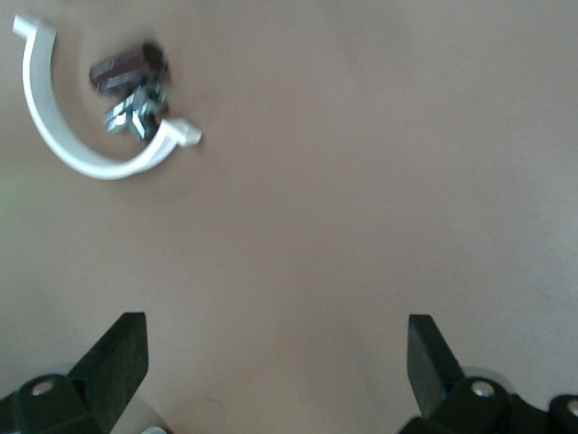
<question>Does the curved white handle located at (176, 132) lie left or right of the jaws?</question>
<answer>Measured against the claw, the curved white handle located at (176, 132) lies left.</answer>
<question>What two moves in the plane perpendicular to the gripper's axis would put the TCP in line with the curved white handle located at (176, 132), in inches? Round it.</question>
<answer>The sideways and vertical offset from the gripper's axis to the curved white handle located at (176, 132) is 4 in to the left and 3 in up.</answer>
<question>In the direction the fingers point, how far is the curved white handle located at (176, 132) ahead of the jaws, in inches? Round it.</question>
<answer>Along where the gripper points, the separation between its tips and the curved white handle located at (176, 132) is 8 in.</answer>
